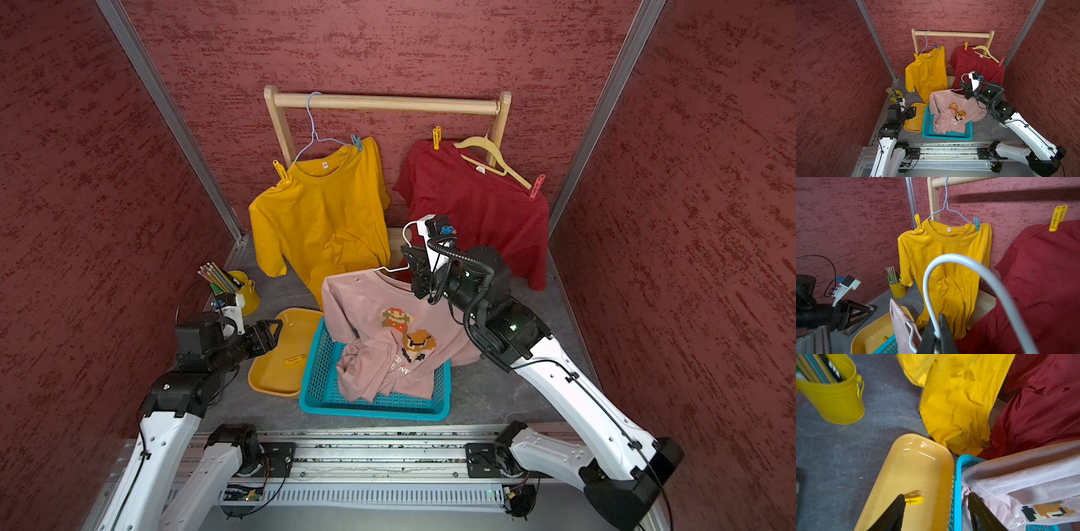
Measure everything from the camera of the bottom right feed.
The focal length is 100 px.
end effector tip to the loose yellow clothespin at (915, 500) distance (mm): 170
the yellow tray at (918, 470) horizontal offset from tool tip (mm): left: 52
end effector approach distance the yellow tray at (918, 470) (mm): 155
